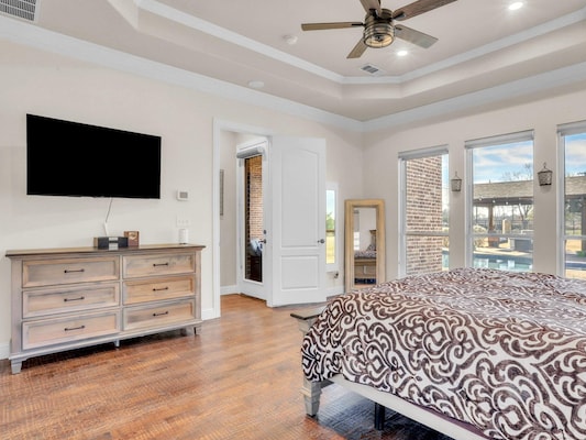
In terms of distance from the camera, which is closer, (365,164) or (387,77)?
(387,77)

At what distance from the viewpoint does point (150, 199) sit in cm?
391

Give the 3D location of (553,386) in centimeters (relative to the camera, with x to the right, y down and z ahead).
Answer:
(88, 56, 122)

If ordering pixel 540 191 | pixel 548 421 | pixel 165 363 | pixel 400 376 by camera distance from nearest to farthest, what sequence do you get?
1. pixel 548 421
2. pixel 400 376
3. pixel 165 363
4. pixel 540 191

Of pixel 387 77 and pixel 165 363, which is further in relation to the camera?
pixel 387 77

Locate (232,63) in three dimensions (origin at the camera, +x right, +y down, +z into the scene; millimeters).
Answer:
(-636, -1660, 3915)

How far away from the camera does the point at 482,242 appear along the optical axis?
15.3 feet

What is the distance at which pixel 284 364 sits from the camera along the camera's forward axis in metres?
3.02

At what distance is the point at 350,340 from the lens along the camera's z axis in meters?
1.91

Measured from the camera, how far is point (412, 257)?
5.54 metres

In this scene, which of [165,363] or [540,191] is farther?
[540,191]

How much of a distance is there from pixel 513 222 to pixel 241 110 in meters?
3.66

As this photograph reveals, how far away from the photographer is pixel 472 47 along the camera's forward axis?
400 centimetres

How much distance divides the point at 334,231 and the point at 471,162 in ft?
7.15

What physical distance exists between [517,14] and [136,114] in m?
3.83

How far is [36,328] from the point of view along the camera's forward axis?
298 cm

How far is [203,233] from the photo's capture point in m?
4.35

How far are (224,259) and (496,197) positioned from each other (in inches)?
159

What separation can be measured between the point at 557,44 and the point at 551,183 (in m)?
1.43

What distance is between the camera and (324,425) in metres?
2.13

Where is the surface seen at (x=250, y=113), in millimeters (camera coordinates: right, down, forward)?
(-549, -1375, 4784)

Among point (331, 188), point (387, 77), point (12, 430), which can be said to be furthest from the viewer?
point (331, 188)

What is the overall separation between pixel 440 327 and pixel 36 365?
3149 millimetres
